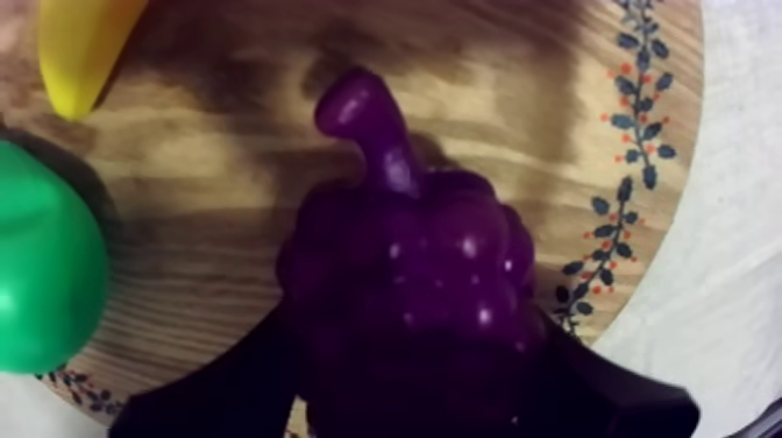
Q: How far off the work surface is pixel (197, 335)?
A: Around 0.000 m.
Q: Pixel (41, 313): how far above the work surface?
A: Around 0.055 m.
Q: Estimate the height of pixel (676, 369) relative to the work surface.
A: Around 0.000 m.
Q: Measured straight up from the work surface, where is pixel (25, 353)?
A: Around 0.059 m.
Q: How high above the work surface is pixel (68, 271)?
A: Around 0.043 m.
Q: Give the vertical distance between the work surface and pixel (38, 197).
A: Around 0.035 m.
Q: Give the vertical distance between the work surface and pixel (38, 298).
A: Around 0.054 m.
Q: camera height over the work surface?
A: Around 0.136 m.
